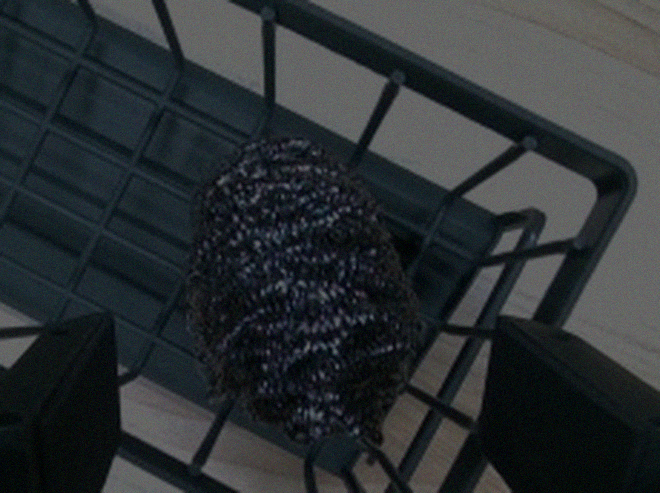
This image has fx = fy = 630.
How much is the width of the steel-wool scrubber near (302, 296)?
49 millimeters

